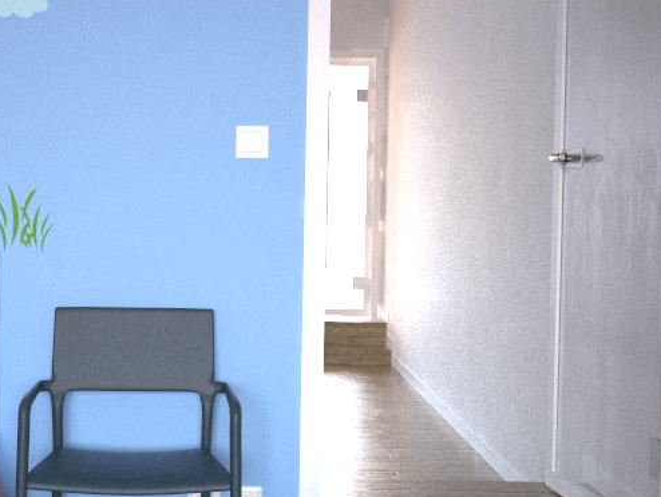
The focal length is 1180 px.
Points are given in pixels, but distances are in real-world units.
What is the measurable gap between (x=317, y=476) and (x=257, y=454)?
159 mm

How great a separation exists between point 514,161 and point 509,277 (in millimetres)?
519

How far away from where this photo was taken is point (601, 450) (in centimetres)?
362

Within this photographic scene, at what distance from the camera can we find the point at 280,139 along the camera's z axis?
2.96 metres

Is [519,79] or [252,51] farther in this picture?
[519,79]

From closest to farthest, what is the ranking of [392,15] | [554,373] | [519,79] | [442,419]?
[554,373] < [519,79] < [442,419] < [392,15]

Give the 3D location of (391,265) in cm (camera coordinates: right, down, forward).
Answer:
(46, 13, 912)

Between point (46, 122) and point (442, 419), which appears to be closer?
point (46, 122)

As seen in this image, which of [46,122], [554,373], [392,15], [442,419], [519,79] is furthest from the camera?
[392,15]

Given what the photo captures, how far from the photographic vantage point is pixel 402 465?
5585 millimetres

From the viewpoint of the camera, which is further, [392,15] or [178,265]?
[392,15]

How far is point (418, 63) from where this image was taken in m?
8.00

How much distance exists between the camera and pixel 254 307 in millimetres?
2970

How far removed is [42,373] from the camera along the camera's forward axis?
2.93m

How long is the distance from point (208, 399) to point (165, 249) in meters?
0.39

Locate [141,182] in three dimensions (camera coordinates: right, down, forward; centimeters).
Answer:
(-47, -16, 293)

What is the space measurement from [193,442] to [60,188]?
0.72 m

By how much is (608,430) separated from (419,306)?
4232 millimetres

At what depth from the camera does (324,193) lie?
9.72 feet

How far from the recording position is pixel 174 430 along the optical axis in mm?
2966

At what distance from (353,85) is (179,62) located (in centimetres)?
668

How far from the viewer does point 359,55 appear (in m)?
9.47

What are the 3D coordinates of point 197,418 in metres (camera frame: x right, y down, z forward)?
(-0.34, 0.43, 2.97)
